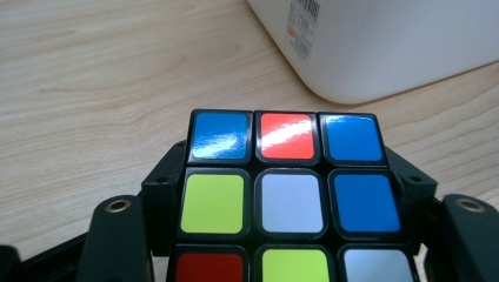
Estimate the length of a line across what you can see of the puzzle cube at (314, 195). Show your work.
True span: about 6.1 cm
Opposite edges: (179, 195), (398, 195)
Apparent span = 398 - 179 = 219 px
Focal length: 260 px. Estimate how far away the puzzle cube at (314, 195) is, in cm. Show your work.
Distance from the camera = focal length * true span / apparent span = 260 * 6.1 / 219 = 7.2 cm
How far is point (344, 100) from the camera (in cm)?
16.0
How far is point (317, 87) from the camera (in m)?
0.160
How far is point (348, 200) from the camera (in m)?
0.071
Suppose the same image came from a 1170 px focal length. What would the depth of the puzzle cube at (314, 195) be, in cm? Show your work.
Distance from the camera = focal length * true span / apparent span = 1170 * 6.1 / 219 = 32.6 cm
